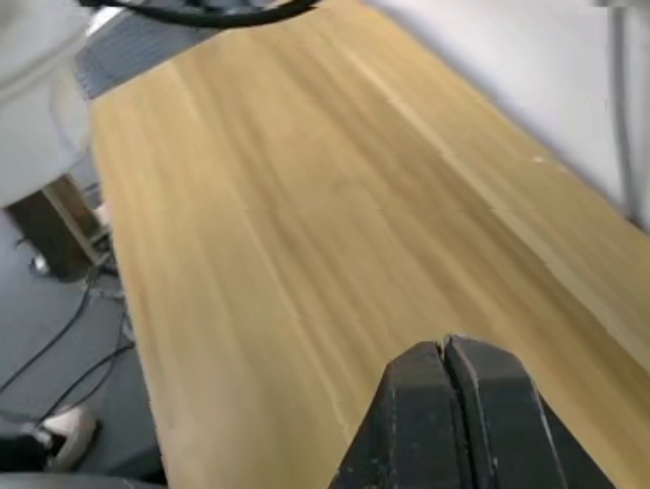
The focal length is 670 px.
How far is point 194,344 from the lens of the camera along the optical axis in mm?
441

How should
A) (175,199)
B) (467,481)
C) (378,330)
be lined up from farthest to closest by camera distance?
(175,199) > (378,330) > (467,481)

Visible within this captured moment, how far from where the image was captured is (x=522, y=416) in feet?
0.231

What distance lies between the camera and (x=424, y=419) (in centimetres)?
7.1

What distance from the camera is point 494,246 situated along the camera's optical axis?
0.404 meters

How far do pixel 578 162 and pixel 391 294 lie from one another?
149mm

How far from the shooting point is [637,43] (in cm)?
29.6

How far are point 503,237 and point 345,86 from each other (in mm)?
244

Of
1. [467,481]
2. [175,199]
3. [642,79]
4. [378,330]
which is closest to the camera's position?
[467,481]

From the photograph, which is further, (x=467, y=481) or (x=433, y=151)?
(x=433, y=151)

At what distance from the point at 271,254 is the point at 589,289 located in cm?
21.8

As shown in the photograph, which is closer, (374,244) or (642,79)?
(642,79)

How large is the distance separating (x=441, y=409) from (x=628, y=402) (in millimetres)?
274

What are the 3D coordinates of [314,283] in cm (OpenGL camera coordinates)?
(-0.6, -2.6, -44.1)

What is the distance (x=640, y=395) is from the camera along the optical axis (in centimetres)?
30.5

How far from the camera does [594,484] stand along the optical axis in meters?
0.065

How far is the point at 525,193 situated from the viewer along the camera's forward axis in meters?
0.424

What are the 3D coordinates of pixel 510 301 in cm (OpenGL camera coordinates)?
(10.5, -3.2, -37.2)

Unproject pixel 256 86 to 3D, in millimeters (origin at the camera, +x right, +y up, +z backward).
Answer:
(-62, 146, -648)

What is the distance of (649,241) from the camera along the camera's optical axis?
14.22 inches

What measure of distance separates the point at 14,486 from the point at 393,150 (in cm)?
34.9

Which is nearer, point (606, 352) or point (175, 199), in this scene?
point (606, 352)

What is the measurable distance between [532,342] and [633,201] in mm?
107
